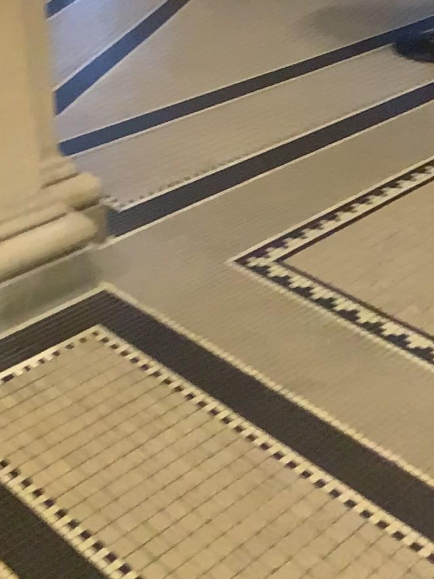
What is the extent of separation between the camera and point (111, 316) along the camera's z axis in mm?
2691

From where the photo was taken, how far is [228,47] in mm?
4544

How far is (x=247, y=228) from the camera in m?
3.11

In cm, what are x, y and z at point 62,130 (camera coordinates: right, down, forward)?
(-56, -57, 374)

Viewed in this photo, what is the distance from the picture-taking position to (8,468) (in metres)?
2.23

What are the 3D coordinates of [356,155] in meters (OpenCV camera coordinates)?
(0.48, -0.46, 3.55)

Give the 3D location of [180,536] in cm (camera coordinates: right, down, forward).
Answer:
(-7, 46, 205)

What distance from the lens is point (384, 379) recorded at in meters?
2.46

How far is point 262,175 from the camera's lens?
3.43 meters

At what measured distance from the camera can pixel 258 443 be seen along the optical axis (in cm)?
228

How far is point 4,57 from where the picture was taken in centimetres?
247

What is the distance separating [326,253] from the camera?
298 cm
